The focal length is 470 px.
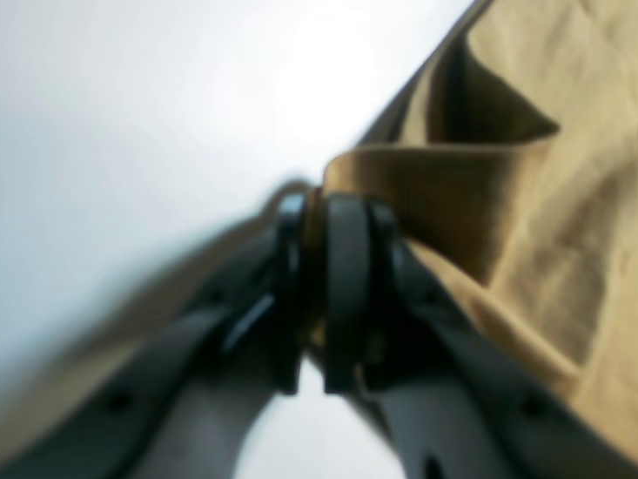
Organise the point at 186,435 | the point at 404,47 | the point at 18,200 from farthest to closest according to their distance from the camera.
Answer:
the point at 404,47, the point at 18,200, the point at 186,435

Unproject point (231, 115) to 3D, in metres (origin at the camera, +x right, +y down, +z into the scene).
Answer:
(-0.021, -0.030, 0.115)

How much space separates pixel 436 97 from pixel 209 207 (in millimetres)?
78

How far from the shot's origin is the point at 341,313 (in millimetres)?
97

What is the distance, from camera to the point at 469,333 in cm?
7.7

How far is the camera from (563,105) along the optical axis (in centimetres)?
16.7

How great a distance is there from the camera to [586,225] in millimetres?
173

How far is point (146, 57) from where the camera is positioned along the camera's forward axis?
0.350 ft

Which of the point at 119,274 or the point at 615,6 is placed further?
the point at 615,6

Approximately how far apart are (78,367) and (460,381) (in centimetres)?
7.8

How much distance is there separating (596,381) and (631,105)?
10.8cm

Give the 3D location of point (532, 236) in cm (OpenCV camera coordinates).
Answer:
(7.4, -0.1, 16.3)

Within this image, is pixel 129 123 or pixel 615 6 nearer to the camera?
pixel 129 123

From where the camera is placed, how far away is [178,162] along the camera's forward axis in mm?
110

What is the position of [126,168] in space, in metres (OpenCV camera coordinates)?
(-0.042, -0.015, 0.105)

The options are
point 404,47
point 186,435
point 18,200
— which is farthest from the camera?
point 404,47

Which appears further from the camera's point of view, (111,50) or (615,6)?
(615,6)

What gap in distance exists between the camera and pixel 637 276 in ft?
0.627

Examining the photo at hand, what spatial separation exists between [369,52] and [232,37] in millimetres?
39

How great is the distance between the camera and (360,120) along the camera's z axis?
13.2 cm

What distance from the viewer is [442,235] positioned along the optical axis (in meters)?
0.137

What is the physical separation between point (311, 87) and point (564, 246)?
0.109 meters
